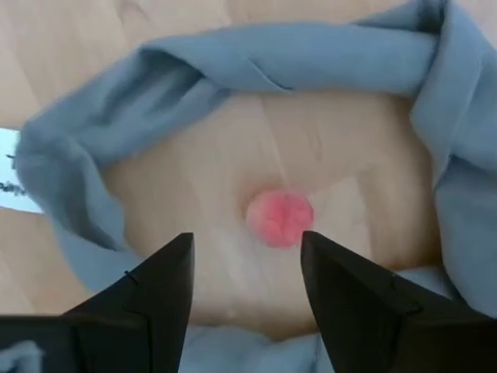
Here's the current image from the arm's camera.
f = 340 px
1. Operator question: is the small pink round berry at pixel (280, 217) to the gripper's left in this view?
no
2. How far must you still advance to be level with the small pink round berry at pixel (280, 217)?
~50 mm
